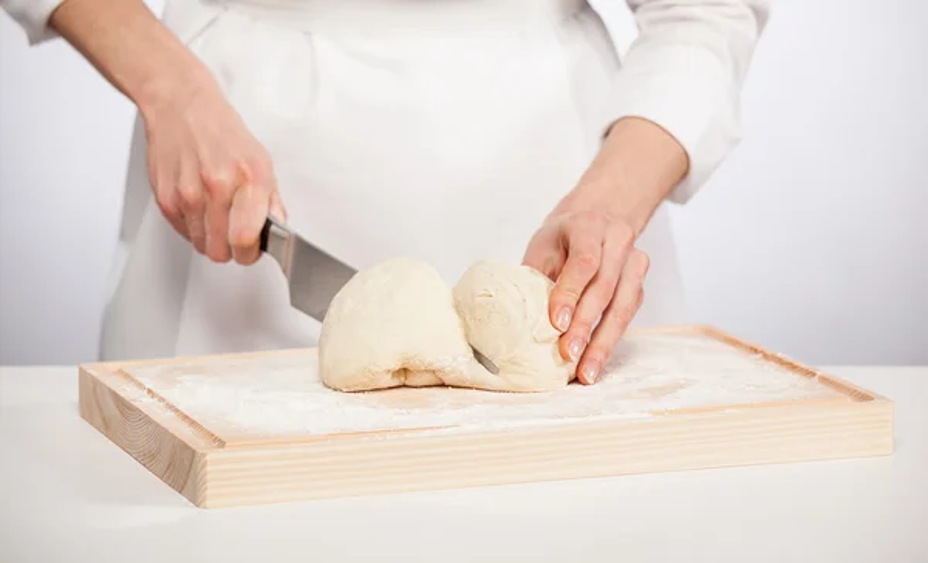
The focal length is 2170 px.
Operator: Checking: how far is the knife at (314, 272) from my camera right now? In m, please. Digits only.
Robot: 1.77
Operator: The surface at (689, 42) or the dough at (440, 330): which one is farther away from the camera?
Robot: surface at (689, 42)
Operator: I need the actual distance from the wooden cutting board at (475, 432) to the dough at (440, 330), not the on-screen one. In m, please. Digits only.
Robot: 0.18
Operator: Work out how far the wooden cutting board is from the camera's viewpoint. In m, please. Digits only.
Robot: 1.49
